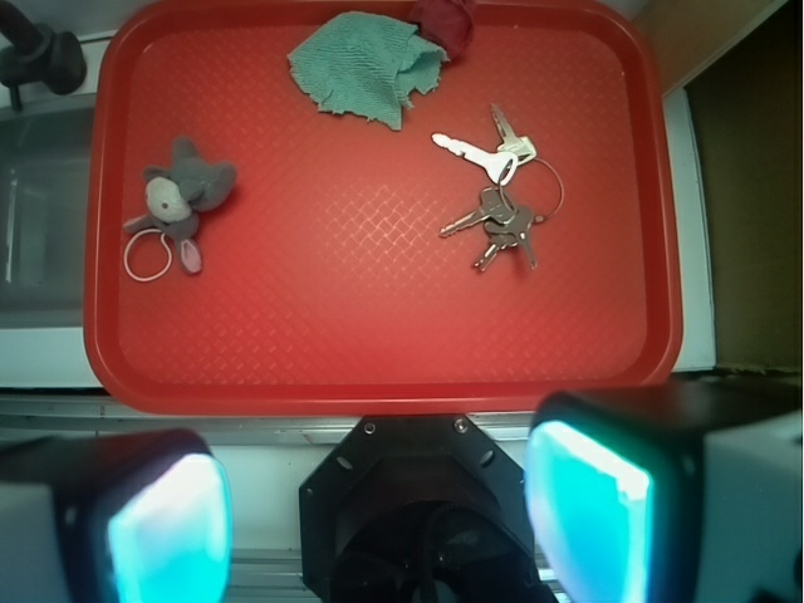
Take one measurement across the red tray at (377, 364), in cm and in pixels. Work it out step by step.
Actual span ≈ 42.3 cm
Edge pixels: (89, 207), (672, 207)
Span in the image = 672 - 89 = 583 px
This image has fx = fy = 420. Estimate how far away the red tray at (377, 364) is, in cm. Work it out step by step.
Depth = focal length * actual span / span in the image = 420 * 42.3 / 583 = 30.5 cm
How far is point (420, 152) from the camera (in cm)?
30.4
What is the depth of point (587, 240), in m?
0.302
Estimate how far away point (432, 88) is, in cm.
30.6
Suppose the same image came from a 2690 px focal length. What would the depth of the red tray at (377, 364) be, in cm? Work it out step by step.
Depth = focal length * actual span / span in the image = 2690 * 42.3 / 583 = 195.2 cm
